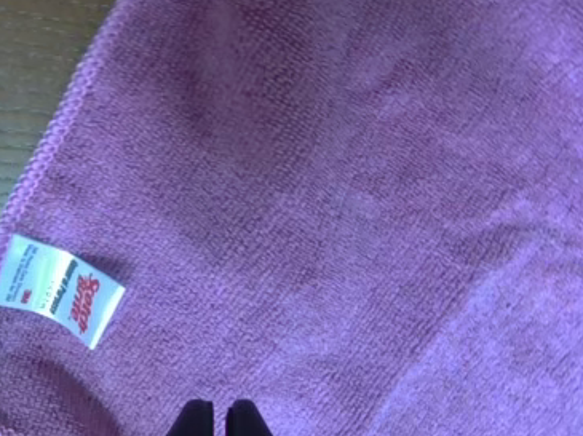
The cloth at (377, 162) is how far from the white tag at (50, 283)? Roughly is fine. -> around 105 mm
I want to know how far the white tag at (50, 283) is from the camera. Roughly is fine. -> around 157 mm
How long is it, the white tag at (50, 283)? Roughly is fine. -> around 35 mm
